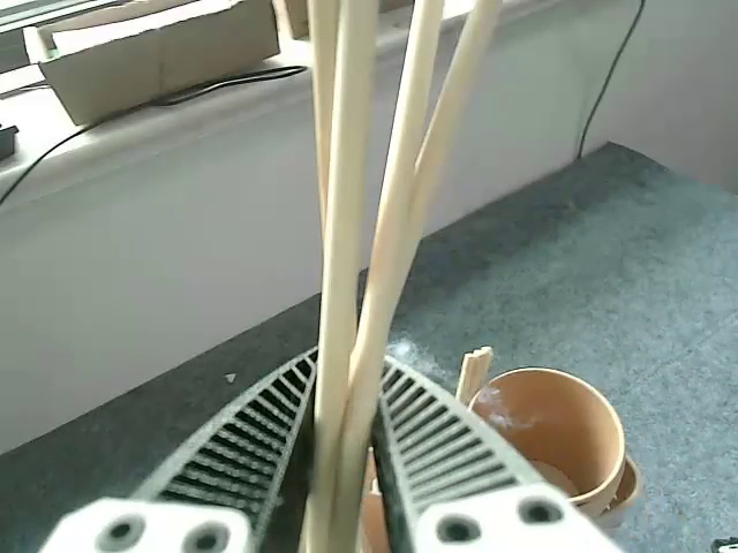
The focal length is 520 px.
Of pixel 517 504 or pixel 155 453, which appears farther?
pixel 155 453

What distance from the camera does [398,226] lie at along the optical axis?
10.4 centimetres

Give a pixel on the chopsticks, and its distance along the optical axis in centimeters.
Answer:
(344, 288), 10.4 centimeters

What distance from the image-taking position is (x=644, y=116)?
87.3cm

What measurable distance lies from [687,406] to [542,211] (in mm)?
328

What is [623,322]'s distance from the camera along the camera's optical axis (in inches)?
22.83

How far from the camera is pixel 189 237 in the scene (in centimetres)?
53.8

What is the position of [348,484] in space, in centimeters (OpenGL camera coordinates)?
(-0.3, -4.7, -11.5)

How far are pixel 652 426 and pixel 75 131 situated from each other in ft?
1.83

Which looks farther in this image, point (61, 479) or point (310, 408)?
point (61, 479)

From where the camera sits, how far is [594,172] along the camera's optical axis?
2.681ft

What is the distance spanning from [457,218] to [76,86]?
0.50 meters

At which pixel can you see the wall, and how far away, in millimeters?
[173, 229], 523 millimeters

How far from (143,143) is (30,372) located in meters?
0.26

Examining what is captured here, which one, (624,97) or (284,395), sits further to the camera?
(624,97)

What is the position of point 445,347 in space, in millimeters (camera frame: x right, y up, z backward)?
(89, -83, -557)

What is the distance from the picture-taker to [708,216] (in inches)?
28.49

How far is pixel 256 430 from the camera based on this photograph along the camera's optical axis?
0.327 ft

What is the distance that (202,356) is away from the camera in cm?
58.4
